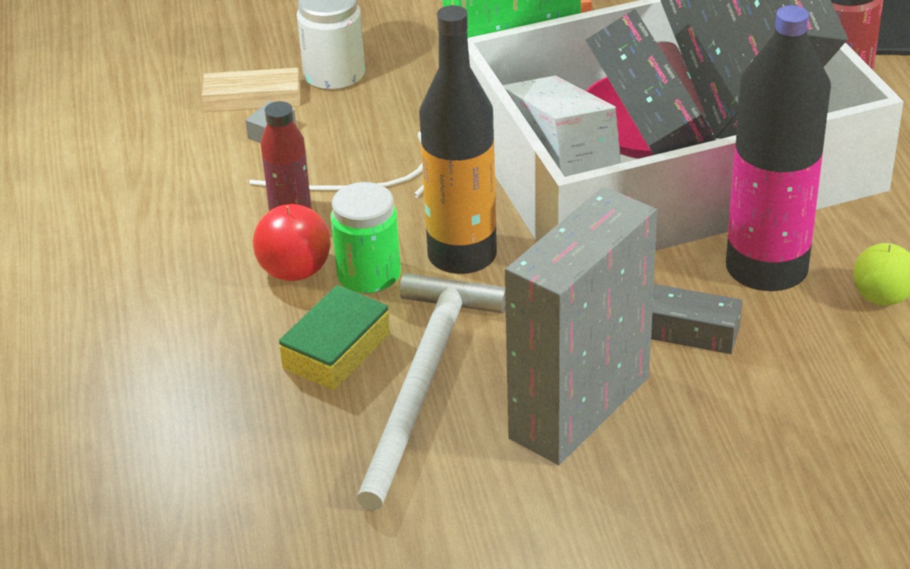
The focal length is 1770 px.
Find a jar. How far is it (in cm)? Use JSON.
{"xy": [365, 237], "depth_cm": 182.3}
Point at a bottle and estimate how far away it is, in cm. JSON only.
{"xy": [458, 156], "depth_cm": 179.8}
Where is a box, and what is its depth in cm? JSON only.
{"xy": [648, 86], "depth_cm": 187.7}
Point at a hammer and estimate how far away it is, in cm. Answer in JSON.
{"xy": [422, 370], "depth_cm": 174.8}
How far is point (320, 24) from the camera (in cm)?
211.6
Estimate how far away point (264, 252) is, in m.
1.857
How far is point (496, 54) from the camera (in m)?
2.048
